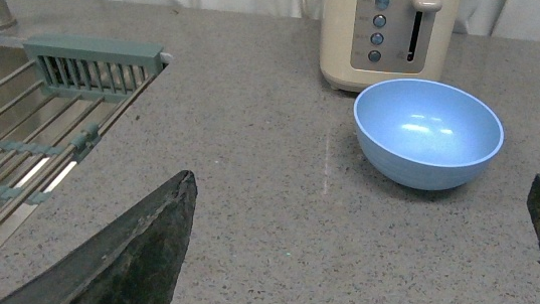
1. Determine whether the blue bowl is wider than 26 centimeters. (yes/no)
no
